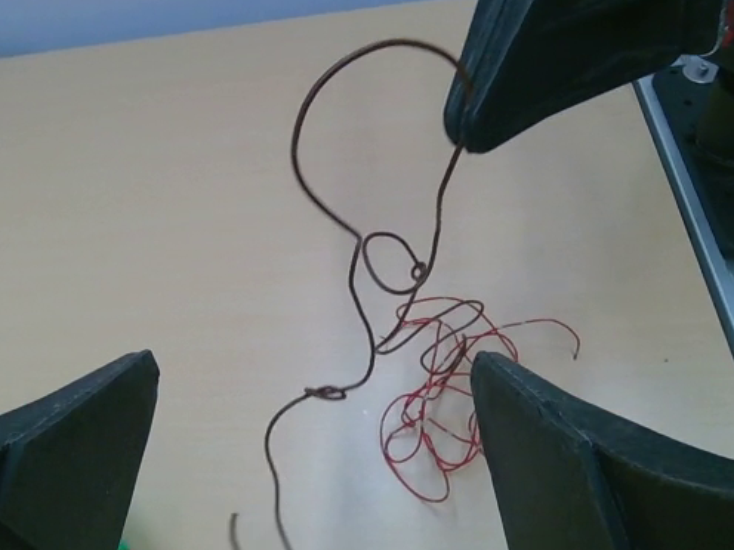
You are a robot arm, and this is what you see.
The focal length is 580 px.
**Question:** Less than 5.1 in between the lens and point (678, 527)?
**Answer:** yes

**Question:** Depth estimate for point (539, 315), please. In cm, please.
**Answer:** 39.4 cm

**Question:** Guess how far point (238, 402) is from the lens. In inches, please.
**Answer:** 15.0 in

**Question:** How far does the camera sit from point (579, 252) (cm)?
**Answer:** 42.1 cm

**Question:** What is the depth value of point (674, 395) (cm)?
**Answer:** 35.1 cm

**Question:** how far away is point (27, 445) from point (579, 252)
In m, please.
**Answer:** 0.395 m

